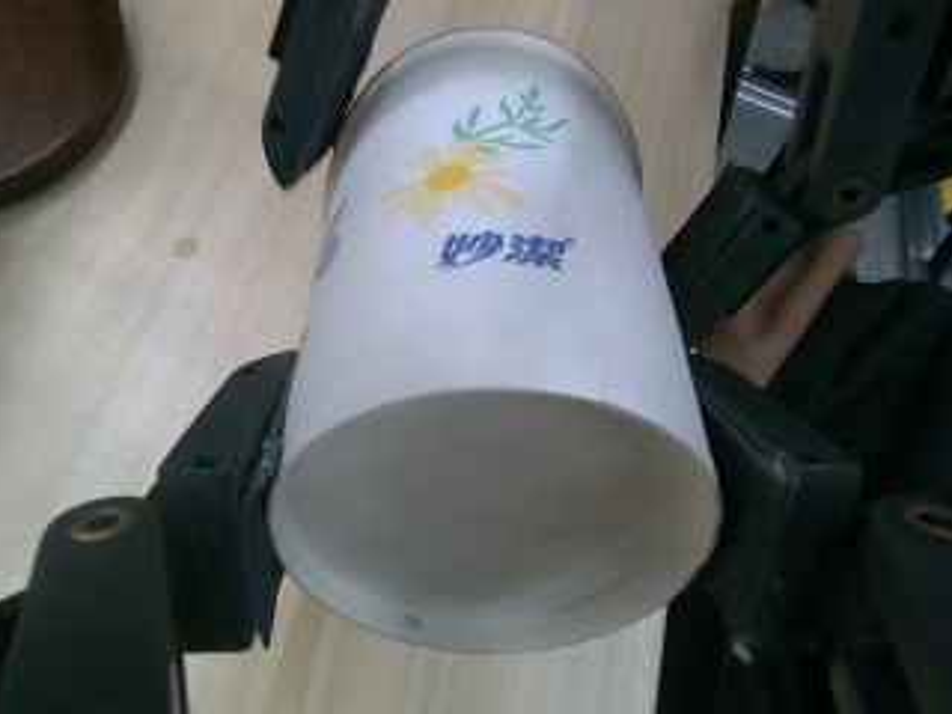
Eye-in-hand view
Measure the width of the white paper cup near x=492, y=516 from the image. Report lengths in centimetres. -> 4.3
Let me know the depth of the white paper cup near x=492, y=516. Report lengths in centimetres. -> 6.9
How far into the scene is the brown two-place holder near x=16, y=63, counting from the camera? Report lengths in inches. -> 6.6
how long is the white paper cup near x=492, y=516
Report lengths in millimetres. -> 88
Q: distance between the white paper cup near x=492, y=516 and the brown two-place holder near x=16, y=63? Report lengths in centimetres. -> 17.6
